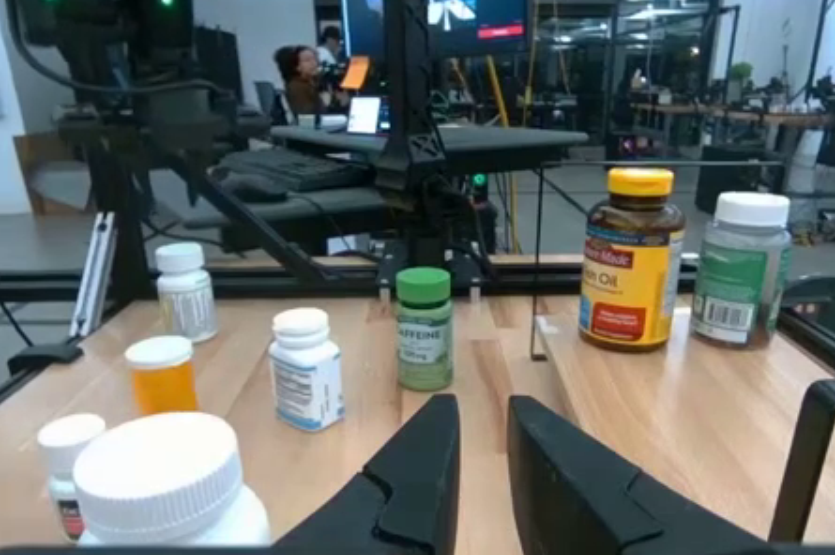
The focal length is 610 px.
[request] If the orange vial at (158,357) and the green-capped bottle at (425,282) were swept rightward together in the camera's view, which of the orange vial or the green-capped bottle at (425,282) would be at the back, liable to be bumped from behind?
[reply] The orange vial.
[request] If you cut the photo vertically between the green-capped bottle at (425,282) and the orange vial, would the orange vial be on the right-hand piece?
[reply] No.
